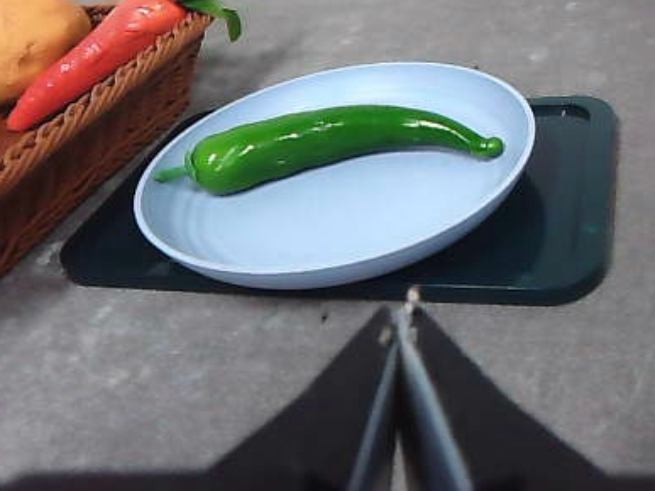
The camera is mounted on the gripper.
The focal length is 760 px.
I want to know how far the pepper near (327,141) is from the camera.
1. 16 inches
2. 7 inches
1. 16 inches
Assess if the plate near (337,222) is at a larger distance from the camera than the spot at pixel (313,65).
1. No
2. Yes
1. No
How far into the scene is the tray near (564,234), counting from the camera?
1. 57 inches
2. 6 inches
3. 27 inches
4. 13 inches
4. 13 inches
If I'm looking through this camera, how far away is the spot at pixel (313,210)?
1. 15 inches
2. 10 inches
1. 15 inches
Is the spot at pixel (591,400) farther from the camera than the spot at pixel (49,242), or is it the other way around?
1. the spot at pixel (49,242)
2. the spot at pixel (591,400)
1. the spot at pixel (49,242)
